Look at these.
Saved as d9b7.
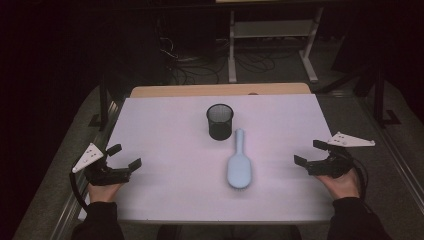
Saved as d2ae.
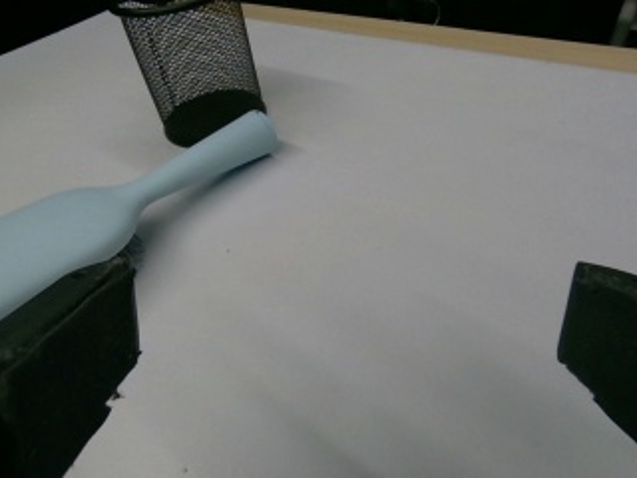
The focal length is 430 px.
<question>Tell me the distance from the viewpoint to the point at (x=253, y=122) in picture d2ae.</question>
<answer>About 28 centimeters from the camera.</answer>
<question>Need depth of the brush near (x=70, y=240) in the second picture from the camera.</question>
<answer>That's 21 centimeters.</answer>
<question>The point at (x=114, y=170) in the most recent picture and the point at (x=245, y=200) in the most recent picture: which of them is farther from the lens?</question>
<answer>Probably the point at (x=114, y=170) in the most recent picture.</answer>
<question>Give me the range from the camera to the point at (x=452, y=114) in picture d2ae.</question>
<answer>Its depth is about 31 centimeters.</answer>
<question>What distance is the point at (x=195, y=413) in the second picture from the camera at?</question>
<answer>About 18 centimeters.</answer>
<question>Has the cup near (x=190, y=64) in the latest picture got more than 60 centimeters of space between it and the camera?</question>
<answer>no</answer>
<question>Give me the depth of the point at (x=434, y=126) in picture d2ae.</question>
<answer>The camera is 30 centimeters from the point at (x=434, y=126) in picture d2ae.</answer>
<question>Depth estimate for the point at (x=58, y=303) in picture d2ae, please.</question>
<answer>Roughly 7 centimeters from the viewpoint.</answer>
